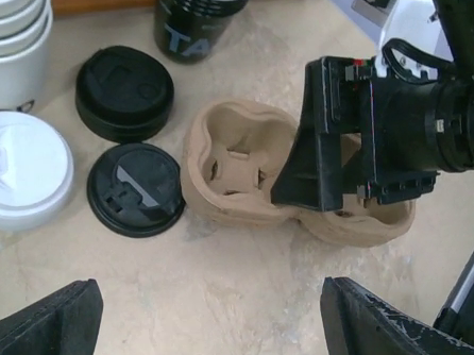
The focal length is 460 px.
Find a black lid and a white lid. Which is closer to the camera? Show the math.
Black lid: pixel (134, 191), depth ≈ 40.2 cm
White lid: pixel (9, 164), depth ≈ 34.6 cm
Depths: 34.6 < 40.2
Closer: white lid
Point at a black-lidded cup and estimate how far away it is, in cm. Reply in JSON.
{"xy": [197, 7], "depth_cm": 38.2}
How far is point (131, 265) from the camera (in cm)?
39.6
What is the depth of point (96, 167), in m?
0.40
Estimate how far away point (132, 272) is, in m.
0.39
